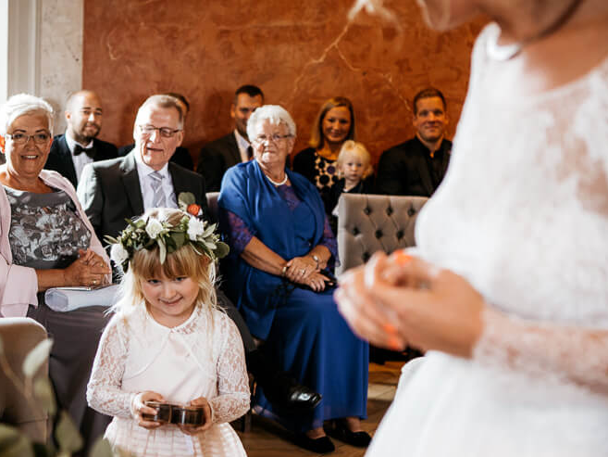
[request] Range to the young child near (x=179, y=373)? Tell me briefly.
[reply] About 2.96 m.
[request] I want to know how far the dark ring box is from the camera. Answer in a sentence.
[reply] Its depth is about 2.81 m.
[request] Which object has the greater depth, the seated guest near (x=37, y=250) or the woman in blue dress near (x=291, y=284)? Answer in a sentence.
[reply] The woman in blue dress is further.
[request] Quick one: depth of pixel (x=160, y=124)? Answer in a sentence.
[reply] That's 4.20 m.
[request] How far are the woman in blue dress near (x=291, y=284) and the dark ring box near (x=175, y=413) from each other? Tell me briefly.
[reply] Around 1.57 m, point to point.
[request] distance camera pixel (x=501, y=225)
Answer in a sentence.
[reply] The depth is 1.65 m.
